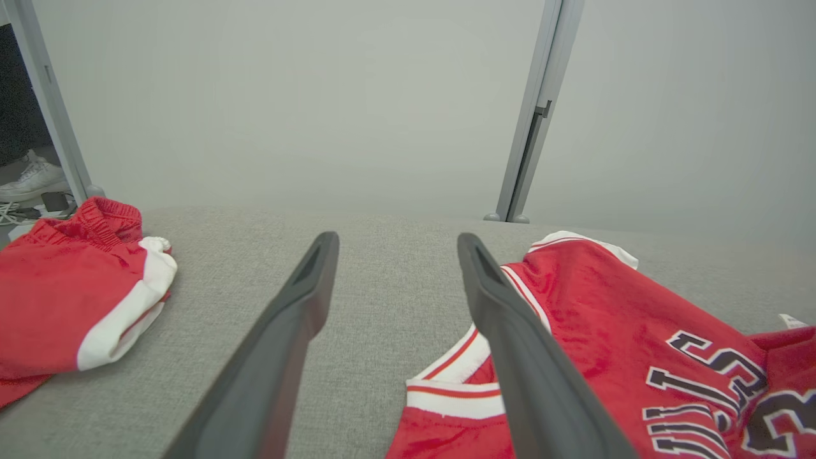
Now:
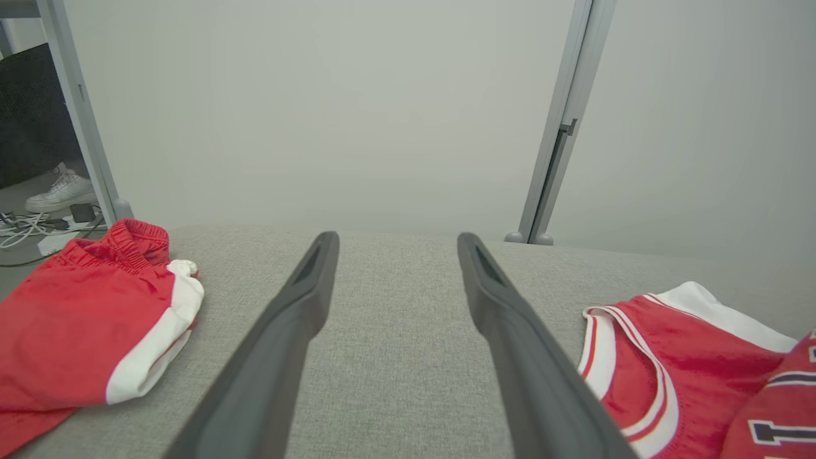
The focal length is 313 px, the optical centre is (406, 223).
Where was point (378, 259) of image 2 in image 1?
[354, 235]
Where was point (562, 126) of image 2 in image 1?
[537, 109]
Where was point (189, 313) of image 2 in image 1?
[161, 286]
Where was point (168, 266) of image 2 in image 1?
[140, 243]
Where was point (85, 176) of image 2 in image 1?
[56, 163]
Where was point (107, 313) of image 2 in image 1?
[78, 286]
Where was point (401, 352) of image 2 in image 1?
[371, 318]
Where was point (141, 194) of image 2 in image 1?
[114, 179]
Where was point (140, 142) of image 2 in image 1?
[111, 125]
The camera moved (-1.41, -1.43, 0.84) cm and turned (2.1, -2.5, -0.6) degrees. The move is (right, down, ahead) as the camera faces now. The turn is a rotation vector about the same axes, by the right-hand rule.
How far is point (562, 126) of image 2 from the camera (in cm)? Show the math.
In image 1: (537, 109)
Lens distortion: small
Without the rotation = (537, 109) rotated by (-2.1, 2.5, 0.6) degrees = (553, 121)
Disparity in x = 553 - 562 = -9 px, too small to triangulate
Estimated depth ≈ 63.1 cm
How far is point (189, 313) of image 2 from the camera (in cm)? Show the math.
In image 1: (161, 286)
Lens distortion: small
Without the rotation = (161, 286) rotated by (-2.1, 2.5, 0.6) degrees = (180, 293)
Disparity in y = 293 - 313 = -20 px
Pixels from centre = 293 - 223 = 70 px
Depth = (focal length × move down - pixels from centre × move ahead) / disparity = (313 × (-1.43) - 70 × 0.84) / (-20) = (-447.59 - 58.8) / (-20) = -506.39 / (-20) = 25.3 cm
